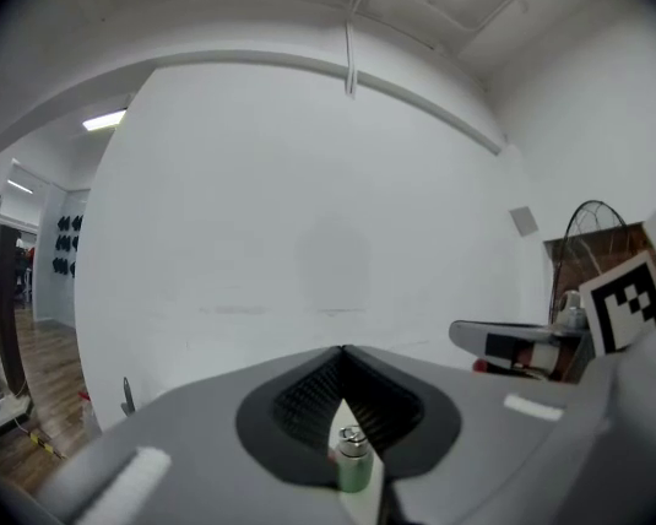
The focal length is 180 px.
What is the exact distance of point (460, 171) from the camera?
30.70 inches

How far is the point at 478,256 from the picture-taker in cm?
75.5

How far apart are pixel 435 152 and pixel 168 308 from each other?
123.8cm

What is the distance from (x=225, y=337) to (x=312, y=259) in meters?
0.346

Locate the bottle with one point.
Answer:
(354, 465)

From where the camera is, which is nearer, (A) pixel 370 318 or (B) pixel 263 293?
(B) pixel 263 293

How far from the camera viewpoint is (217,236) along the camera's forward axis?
492mm

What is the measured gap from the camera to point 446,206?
28.36 inches

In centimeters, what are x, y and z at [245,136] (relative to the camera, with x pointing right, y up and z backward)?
(-28.4, 42.8, -53.0)

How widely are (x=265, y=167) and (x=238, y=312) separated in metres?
0.453

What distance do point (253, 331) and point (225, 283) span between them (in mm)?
159

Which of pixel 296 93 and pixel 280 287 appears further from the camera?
pixel 296 93

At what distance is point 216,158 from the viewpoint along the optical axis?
502 mm

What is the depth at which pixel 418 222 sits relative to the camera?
0.668 m

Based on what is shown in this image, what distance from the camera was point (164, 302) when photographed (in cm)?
43.8

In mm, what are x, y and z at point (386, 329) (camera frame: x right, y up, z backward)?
(202, -232, -600)

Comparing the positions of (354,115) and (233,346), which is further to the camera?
(354,115)

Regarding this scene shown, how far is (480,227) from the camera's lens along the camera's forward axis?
2.549ft
